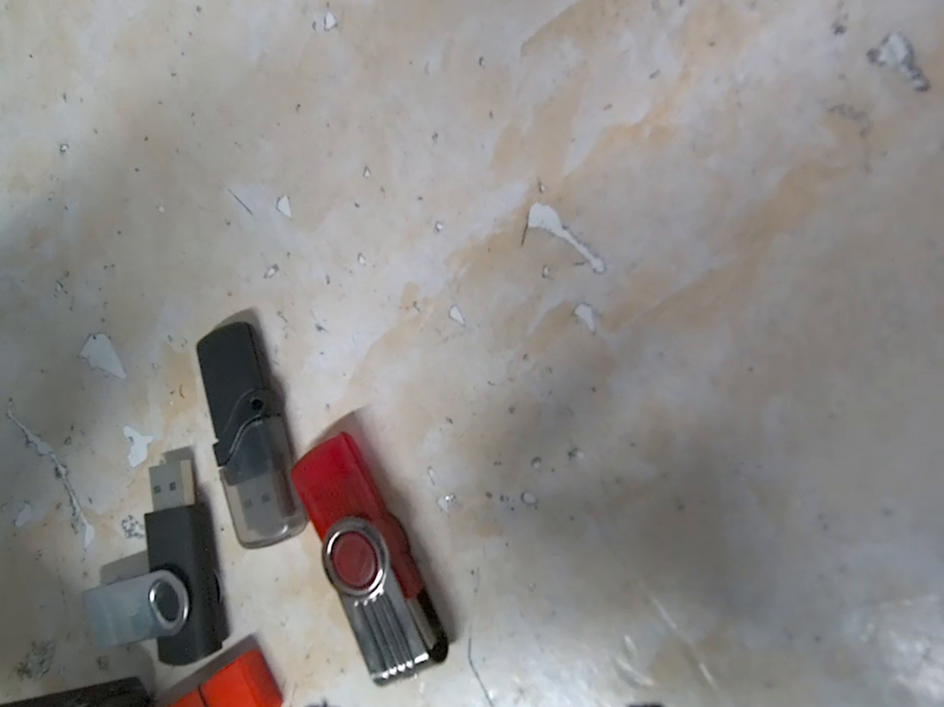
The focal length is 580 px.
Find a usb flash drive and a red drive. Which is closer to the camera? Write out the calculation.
Usb flash drive: at (167, 603), depth ≈ 16.0 cm
Red drive: at (373, 570), depth ≈ 13.2 cm
Comparison: 13.2 < 16.0
Answer: red drive
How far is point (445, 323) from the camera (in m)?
0.135
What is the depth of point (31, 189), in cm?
18.8
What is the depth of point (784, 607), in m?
0.110
